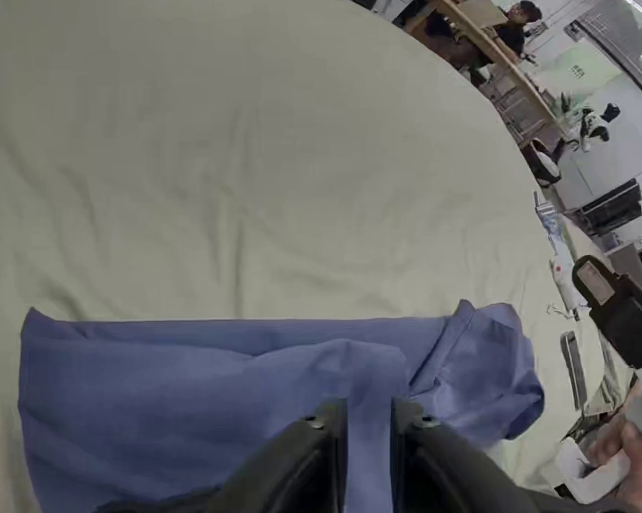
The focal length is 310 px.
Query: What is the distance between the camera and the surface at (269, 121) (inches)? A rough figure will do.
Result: 11
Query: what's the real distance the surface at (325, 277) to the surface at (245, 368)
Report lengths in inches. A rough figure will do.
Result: 4
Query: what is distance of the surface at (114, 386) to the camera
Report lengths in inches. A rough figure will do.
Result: 5
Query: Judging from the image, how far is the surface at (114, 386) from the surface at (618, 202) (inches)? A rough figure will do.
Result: 266
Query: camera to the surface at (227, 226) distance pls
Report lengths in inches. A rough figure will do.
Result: 9
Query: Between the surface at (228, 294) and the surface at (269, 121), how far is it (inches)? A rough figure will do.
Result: 7
